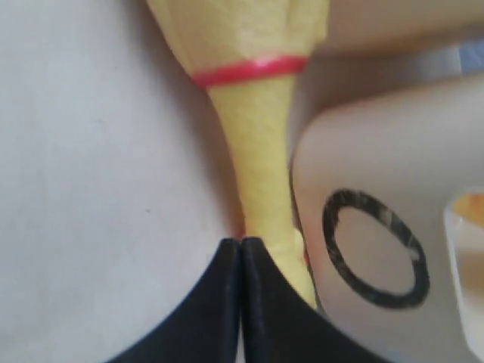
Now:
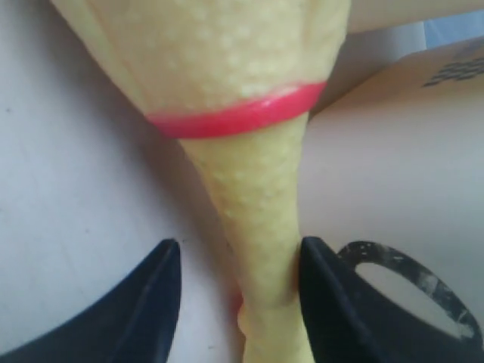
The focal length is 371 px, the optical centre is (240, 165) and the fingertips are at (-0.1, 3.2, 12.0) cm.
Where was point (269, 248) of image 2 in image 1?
[260, 171]
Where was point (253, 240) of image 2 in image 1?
[249, 163]
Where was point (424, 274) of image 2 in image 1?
[382, 209]
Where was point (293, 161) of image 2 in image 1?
[281, 108]
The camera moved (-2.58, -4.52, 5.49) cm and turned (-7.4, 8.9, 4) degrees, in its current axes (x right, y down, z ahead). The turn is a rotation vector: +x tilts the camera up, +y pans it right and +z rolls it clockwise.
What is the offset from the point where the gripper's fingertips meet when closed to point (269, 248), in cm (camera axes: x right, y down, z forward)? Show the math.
Same point in image 1: (260, 171)
Lens distortion: small
Without the rotation = (260, 171) rotated by (7.4, -8.9, -4) degrees = (201, 123)
Shift in y = 123 - 248 = -125 px
Pixels from centre = 123 - 165 = -42 px
Depth = (focal length * move down - pixels from centre * move ahead) / shift = (371 * (-4.52) - (-42) * 5.49) / (-125) = (-1676.92 - (-230.58)) / (-125) = -1446.34 / (-125) = 11.6 cm
Right of the camera = (x - centre x) * depth / focal length = (269 - 240) * 11.6 / 371 = 0.9 cm
Down from the camera = (y - centre y) * depth / focal length = (248 - 165) * 11.6 / 371 = 2.6 cm
From the fingertips = (right, down, depth) - fingertips = (0.9, 2.6, 11.6) - (-0.1, 3.2, 12.0) = (1.0, -0.6, -0.4) cm
Is that point where the fingertips would close? yes
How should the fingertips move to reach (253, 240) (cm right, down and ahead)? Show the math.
Same point in image 1: (249, 163)
Lens distortion: small
Without the rotation = (249, 163) rotated by (7.4, -8.9, -4) degrees = (189, 116)
Shift in y = 116 - 240 = -124 px
Pixels from centre = 116 - 165 = -49 px
Depth = (focal length * move down - pixels from centre * move ahead) / shift = (371 * (-4.52) - (-49) * 5.49) / (-124) = (-1676.92 - (-269.01)) / (-124) = -1407.91 / (-124) = 11.4 cm
Right of the camera = (x - centre x) * depth / focal length = (253 - 240) * 11.4 / 371 = 0.4 cm
Down from the camera = (y - centre y) * depth / focal length = (240 - 165) * 11.4 / 371 = 2.3 cm
From the fingertips = (right, down, depth) - fingertips = (0.4, 2.3, 11.4) - (-0.1, 3.2, 12.0) = (0.5, -0.9, -0.6) cm
Is that point where the fingertips would close? maybe
